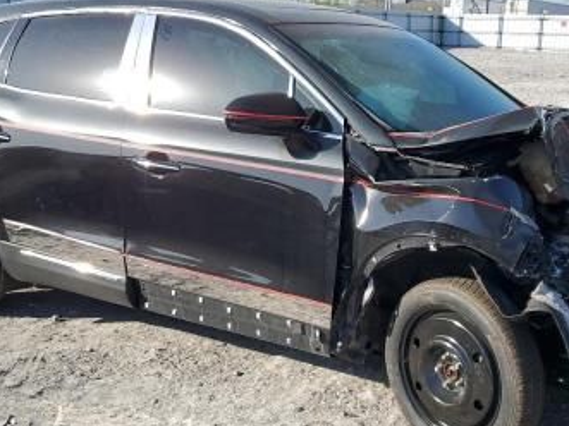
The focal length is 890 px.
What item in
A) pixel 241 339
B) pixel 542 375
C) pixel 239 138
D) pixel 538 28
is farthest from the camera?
pixel 538 28

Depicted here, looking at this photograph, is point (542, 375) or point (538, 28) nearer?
point (542, 375)

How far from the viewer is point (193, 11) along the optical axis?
463 centimetres

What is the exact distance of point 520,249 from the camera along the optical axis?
339 cm

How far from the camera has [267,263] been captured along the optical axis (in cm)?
418

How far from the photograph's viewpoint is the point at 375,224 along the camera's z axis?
3810 mm

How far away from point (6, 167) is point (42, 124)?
0.38 meters

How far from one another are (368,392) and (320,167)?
123cm

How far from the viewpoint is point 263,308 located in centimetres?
425

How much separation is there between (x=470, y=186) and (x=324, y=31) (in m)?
1.41

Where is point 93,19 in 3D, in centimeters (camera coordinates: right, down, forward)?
(-104, -106, 502)

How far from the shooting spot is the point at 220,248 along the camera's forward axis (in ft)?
14.2

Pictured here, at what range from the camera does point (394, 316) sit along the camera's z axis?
395cm

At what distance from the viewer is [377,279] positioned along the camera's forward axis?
12.8ft

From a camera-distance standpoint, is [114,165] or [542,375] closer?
[542,375]

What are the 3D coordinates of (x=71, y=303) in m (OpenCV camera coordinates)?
(-1.37, 0.58, 5.83)

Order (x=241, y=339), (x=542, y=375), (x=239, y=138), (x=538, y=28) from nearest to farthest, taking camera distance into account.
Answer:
(x=542, y=375), (x=239, y=138), (x=241, y=339), (x=538, y=28)

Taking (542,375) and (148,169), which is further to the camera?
(148,169)

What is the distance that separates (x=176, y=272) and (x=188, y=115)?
0.79 metres

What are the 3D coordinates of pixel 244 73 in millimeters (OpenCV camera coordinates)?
(-188, -677, 4349)

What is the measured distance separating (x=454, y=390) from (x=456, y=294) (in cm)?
43

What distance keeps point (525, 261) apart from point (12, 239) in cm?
311

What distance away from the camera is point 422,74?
4697 mm
